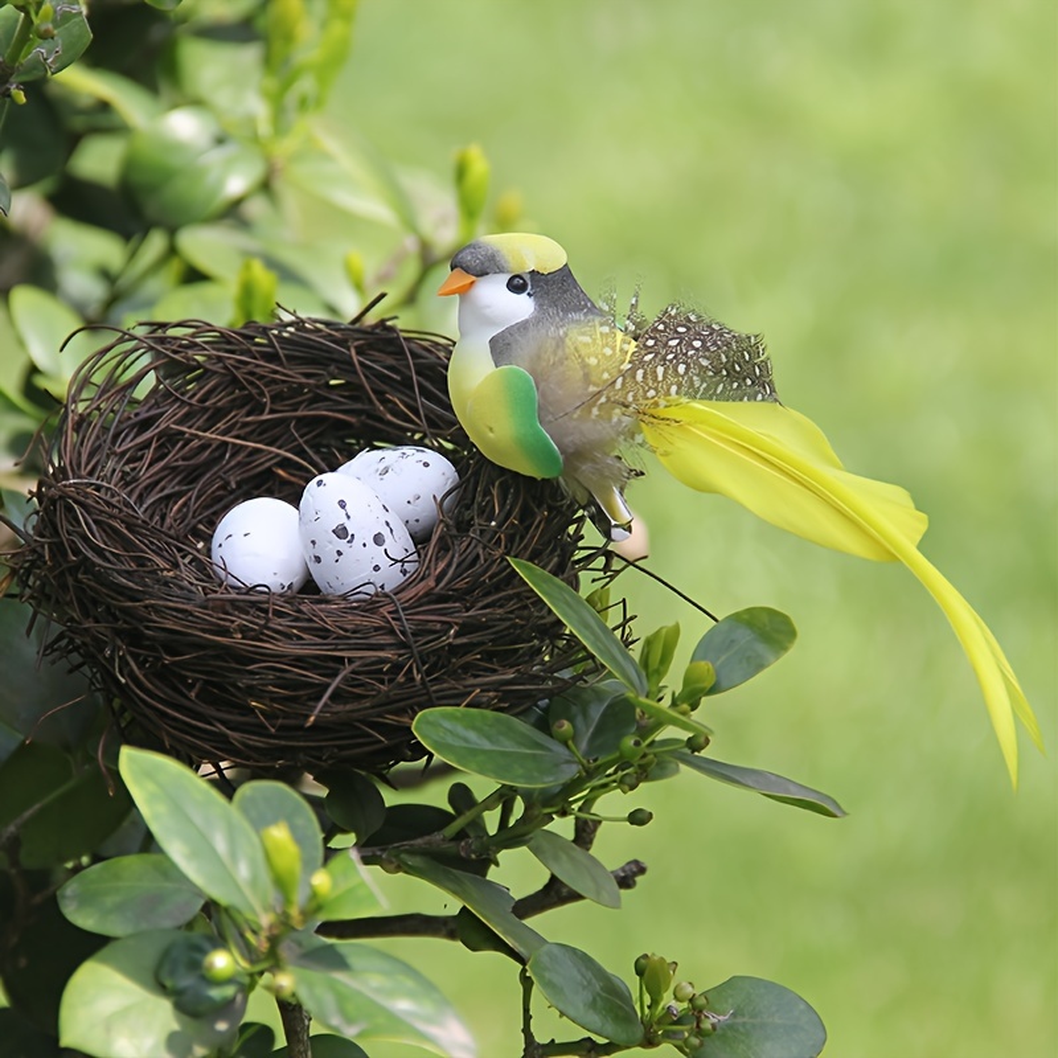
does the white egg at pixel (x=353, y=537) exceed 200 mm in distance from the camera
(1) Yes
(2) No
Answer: 1
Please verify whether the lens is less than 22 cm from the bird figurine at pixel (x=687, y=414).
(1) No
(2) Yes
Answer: 1
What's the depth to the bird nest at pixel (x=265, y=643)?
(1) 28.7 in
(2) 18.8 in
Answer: 2
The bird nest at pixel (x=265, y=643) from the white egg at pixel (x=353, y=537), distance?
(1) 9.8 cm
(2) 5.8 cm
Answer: 2
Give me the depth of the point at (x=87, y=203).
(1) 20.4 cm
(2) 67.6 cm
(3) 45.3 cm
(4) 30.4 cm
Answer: 2
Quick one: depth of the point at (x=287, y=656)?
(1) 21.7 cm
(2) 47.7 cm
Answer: 2
